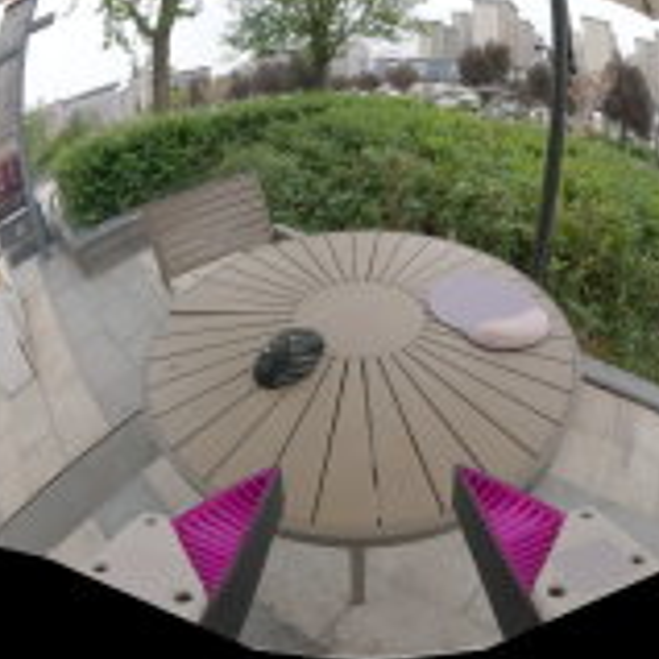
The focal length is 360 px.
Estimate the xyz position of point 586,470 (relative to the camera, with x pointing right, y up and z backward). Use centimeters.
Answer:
(102.8, -58.0, -111.6)

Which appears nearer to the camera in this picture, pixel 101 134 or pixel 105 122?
pixel 101 134

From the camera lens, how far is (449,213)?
198.1cm

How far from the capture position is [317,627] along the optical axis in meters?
0.809

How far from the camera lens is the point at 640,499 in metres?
0.926

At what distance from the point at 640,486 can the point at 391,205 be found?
2.141m

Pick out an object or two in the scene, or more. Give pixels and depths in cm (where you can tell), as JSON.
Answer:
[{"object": "parasol pole", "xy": [553, 130], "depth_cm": 82.5}, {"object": "black mouse", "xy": [288, 358], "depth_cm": 53.8}, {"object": "hedge", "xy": [404, 155]}, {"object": "round slatted table", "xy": [383, 412], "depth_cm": 48.3}]

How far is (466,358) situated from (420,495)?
25.5 cm

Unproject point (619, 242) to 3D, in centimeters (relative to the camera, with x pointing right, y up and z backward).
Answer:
(149.3, 47.0, -139.8)

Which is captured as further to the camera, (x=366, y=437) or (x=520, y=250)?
(x=520, y=250)

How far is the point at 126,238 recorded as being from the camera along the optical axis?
279.1 centimetres

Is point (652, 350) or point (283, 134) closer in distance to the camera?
point (652, 350)

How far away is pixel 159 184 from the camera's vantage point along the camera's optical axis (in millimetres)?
3172

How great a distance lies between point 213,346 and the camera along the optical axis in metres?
0.626

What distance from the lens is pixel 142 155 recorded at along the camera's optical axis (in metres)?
2.880

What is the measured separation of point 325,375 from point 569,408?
0.381 meters

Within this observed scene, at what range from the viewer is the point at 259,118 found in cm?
353.8

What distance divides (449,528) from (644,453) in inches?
59.18
